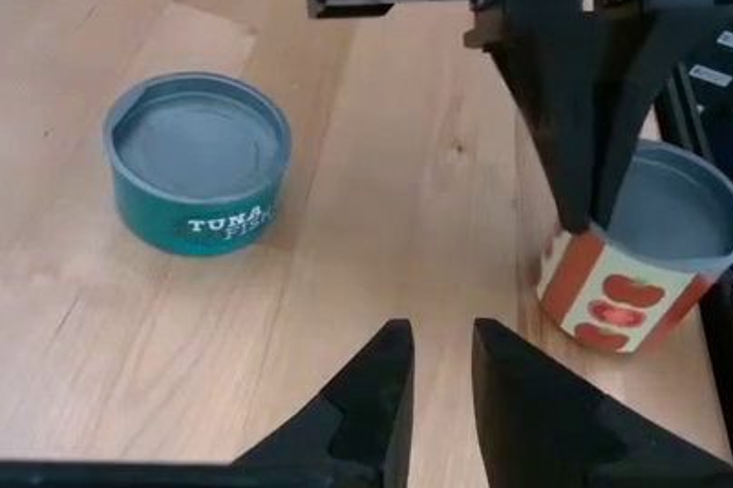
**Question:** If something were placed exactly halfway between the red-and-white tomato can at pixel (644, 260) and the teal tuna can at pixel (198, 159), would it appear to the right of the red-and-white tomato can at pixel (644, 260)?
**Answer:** no

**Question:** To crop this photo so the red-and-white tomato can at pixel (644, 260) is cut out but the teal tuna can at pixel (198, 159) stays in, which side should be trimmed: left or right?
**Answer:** right

